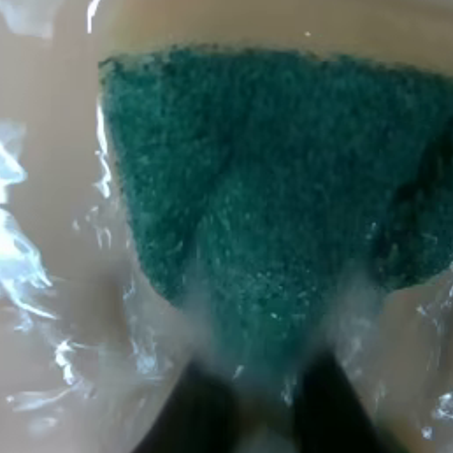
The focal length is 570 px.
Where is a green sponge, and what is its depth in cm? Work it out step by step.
Position in the image: (311, 179)
Edges: (134, 235), (442, 14)
Apparent size = √((442 − 134)² + (235 − 14)²) = 379 px
Actual size ≈ 5.9 cm
Depth = focal length × actual size / apparent size = 570 × 5.9 / 379 = 8.9 cm
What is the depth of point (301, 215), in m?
0.086
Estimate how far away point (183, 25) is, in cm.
8.6
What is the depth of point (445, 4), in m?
0.087
